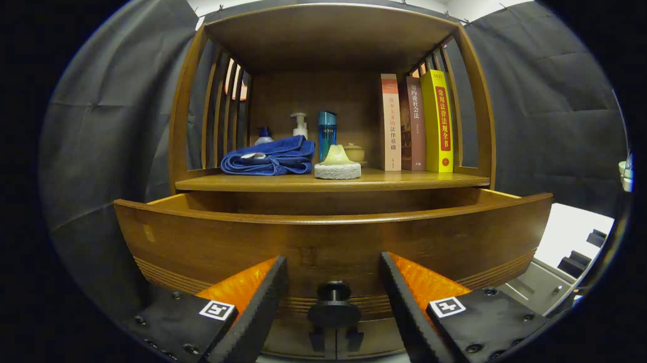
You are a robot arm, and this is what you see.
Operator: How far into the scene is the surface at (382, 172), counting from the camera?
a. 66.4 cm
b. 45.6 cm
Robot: b. 45.6 cm
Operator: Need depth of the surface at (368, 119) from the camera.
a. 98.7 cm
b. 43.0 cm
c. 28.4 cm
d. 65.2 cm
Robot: d. 65.2 cm
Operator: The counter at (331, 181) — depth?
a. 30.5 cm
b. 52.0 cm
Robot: a. 30.5 cm
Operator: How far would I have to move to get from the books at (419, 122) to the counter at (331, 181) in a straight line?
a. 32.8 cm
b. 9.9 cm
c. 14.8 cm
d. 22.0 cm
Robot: a. 32.8 cm
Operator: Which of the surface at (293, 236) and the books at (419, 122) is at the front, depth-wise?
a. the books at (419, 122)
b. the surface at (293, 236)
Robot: b. the surface at (293, 236)
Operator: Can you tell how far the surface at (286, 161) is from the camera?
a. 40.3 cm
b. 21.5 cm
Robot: a. 40.3 cm
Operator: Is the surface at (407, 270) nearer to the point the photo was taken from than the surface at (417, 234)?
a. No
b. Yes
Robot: b. Yes
